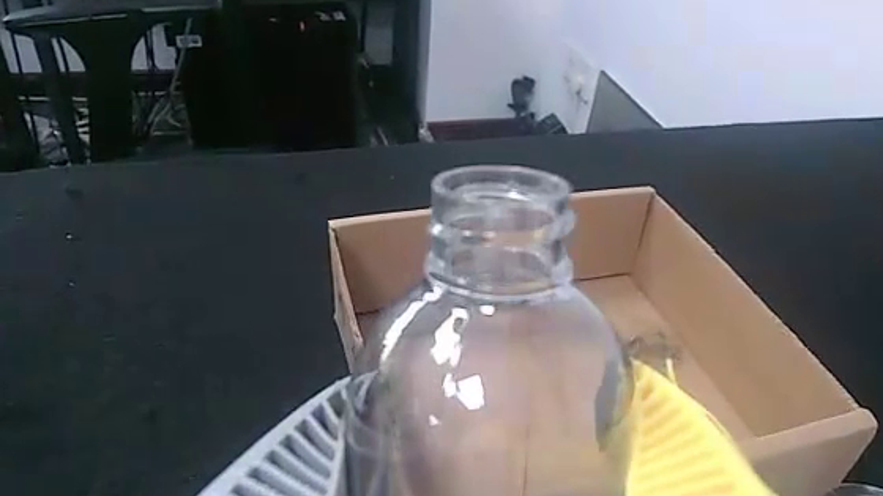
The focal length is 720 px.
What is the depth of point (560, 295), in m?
0.101
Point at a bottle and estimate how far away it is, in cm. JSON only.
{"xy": [489, 422], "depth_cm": 9.5}
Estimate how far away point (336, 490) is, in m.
0.097
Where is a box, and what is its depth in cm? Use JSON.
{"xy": [653, 276], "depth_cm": 35.8}
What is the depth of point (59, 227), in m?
0.362
